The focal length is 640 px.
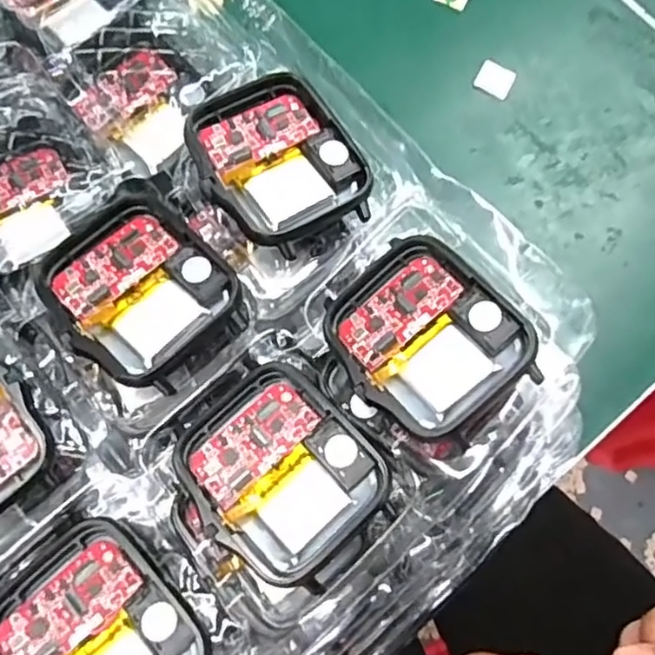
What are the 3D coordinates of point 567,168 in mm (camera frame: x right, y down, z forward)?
(106, -70, 282)

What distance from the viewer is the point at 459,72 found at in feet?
0.965

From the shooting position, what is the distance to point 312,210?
16.3cm

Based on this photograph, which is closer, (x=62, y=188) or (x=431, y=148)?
(x=62, y=188)

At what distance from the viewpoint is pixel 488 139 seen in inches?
11.15

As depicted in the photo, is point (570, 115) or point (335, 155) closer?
point (335, 155)

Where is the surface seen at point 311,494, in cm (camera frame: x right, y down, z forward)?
(-0.4, 3.8, 14.6)

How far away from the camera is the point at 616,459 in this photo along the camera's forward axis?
94.2 centimetres

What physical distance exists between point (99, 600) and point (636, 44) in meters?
0.321

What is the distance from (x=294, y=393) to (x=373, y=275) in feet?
0.115

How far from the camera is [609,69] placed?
30.0 centimetres

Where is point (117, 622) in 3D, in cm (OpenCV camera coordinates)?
(-4.5, 6.3, 13.8)

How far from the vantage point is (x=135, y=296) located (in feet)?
0.514

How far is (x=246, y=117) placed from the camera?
167 millimetres

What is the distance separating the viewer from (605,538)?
19.12 inches

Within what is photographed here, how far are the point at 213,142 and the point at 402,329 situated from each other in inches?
2.67

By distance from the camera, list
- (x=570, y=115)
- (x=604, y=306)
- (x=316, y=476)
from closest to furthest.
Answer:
(x=316, y=476)
(x=604, y=306)
(x=570, y=115)

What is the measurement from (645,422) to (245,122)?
85.3 cm

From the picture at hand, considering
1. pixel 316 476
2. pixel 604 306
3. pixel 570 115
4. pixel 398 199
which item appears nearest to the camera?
pixel 316 476

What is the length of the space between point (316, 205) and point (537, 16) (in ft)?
0.698

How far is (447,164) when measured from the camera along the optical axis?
0.921 ft

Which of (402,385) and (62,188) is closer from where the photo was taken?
(402,385)

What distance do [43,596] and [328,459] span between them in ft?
0.225
